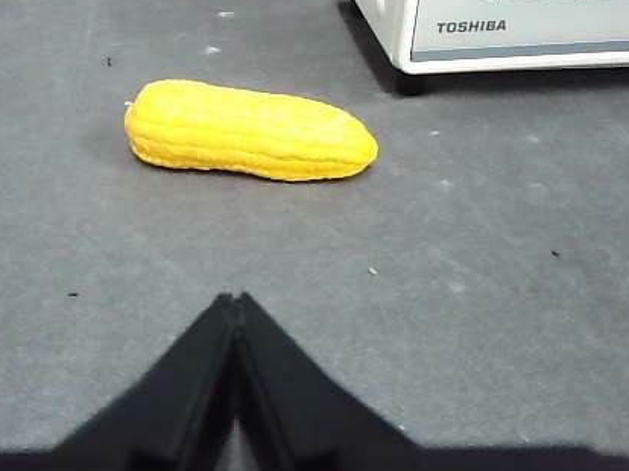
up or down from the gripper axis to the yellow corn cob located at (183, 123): down
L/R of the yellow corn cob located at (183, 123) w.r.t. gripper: left
